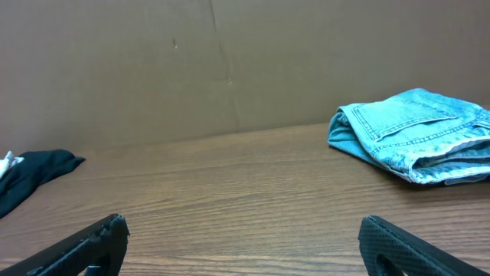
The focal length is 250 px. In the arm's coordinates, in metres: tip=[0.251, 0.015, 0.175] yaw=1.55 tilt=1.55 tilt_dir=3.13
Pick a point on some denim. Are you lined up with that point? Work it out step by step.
Denim: pixel (417, 133)
Where the gripper would land, going straight down: below the picture
Offset right in the picture ≈ 0.246 m
Offset up in the picture ≈ 0.275 m
Picture right, in the arm's axes = (cos(yaw), sin(yaw)) = (cos(1.55), sin(1.55)) = (0.021, 1.000)
Picture up, in the arm's axes = (-sin(yaw), cos(yaw)) = (-1.000, 0.021)
Move = offset right * picture right + offset up * picture up = 0.246 * (0.021, 1.000) + 0.275 * (-1.000, 0.021) = (-0.270, 0.252) m
Target = tip + move = (0.251, 0.015) + (-0.270, 0.252) = (-0.019, 0.267) m
Distance to move = sqrt((-0.270)^2 + 0.252^2) = 0.369 m
Lined up (within 0.02 m)? 0.369 >= 0.02, so no
